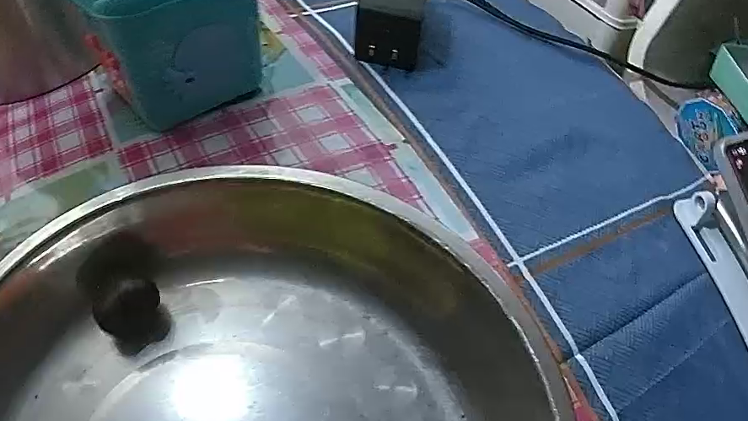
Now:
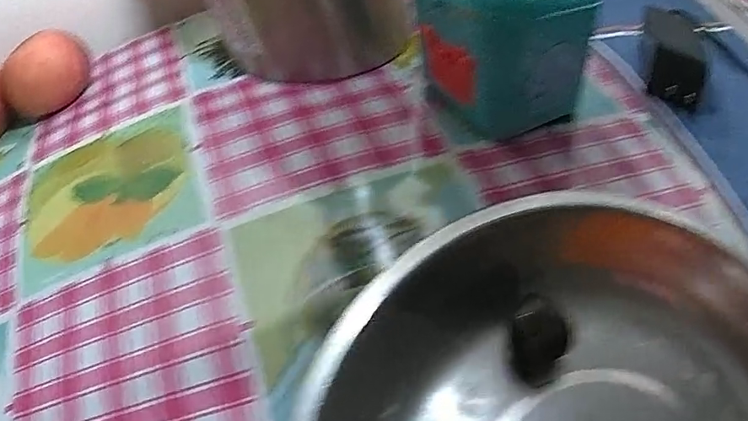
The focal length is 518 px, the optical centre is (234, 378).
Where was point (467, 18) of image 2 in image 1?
[101, 20]
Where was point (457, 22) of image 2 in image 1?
[100, 26]
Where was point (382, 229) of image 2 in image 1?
hidden
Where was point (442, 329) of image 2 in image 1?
[50, 320]
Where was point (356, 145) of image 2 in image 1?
[35, 156]
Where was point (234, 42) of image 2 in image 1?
out of view
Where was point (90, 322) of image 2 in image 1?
out of view
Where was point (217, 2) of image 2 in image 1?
out of view
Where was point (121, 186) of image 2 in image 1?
out of view
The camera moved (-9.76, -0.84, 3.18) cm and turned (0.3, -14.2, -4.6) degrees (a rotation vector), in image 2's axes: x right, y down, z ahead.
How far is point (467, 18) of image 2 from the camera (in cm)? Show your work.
Same point in image 1: (101, 20)
Lens distortion: too large to triangulate
Depth ≈ 16.1 cm
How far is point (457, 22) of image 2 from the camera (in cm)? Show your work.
Same point in image 1: (100, 26)
Lens distortion: too large to triangulate
Depth ≈ 16.9 cm
